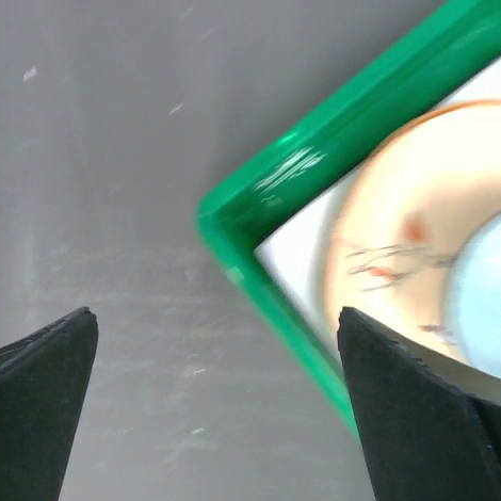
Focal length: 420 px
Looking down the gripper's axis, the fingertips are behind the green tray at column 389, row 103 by 181 mm.
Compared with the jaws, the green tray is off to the right.
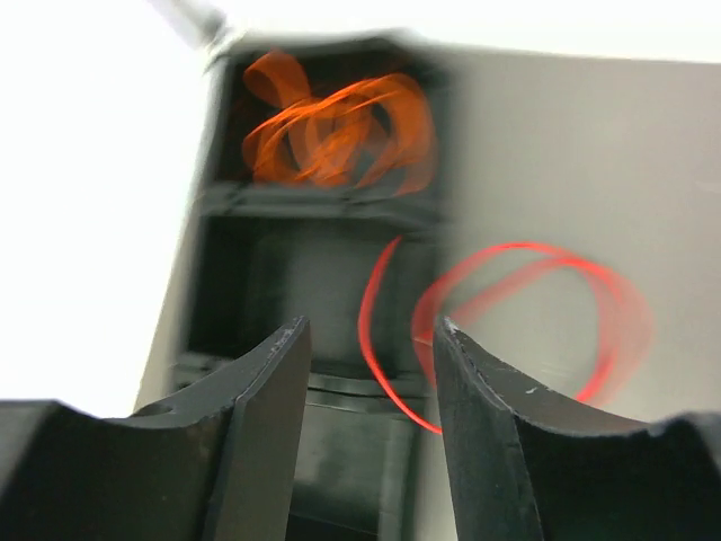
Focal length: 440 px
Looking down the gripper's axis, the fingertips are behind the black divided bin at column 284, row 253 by 178 mm.
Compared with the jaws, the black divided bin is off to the left.
